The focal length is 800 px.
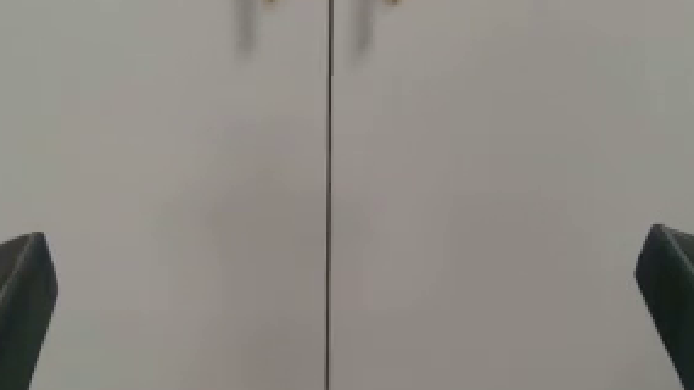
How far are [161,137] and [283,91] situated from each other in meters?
0.103

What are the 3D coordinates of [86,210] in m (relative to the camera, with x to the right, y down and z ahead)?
(-0.215, 0.013, 0.647)

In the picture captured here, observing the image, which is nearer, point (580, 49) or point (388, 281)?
point (580, 49)

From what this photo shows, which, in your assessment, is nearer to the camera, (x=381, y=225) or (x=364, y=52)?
(x=364, y=52)

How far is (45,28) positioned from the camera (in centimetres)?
56.7

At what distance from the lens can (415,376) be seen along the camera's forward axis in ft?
2.488

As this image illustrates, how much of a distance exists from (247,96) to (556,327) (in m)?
0.353

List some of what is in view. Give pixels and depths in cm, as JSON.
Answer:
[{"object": "pale flat cabinet doors", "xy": [539, 159], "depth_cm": 63.3}]

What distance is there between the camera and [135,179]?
0.632 m

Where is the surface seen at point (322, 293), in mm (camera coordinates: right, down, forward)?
(-21, 88, 700)

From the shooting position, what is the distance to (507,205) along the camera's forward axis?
65.6 centimetres

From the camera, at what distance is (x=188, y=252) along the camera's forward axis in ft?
2.202

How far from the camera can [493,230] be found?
669mm

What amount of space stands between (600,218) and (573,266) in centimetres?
5.2

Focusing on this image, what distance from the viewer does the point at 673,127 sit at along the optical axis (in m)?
0.622

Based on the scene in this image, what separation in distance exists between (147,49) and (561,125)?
1.025 feet

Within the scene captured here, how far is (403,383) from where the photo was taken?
0.762 m

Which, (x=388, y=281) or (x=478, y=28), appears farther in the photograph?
(x=388, y=281)
